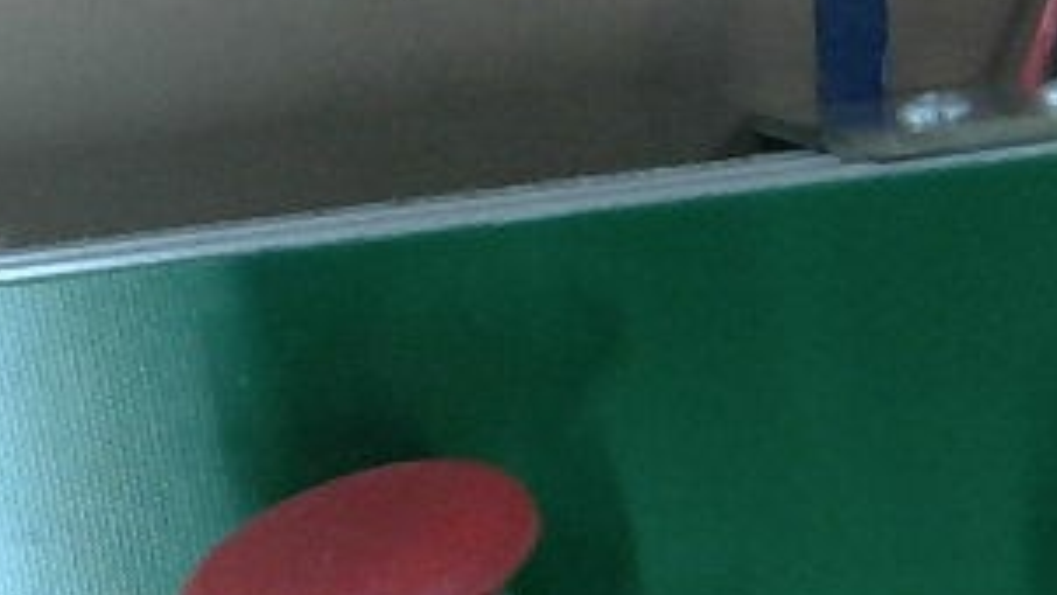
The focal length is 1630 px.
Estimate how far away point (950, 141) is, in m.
0.172
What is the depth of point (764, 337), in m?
0.176
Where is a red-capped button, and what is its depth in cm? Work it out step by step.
Position in the image: (369, 568)
Endpoints: (186, 584), (522, 562)
Span in pixels = sqrt((522 - 186)^2 + (584 - 562)^2) = 337 px
Actual span: about 3.6 cm
Depth = focal length * actual span / span in pixels = 1630 * 3.6 / 337 = 17.4 cm
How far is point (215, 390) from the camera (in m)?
0.186
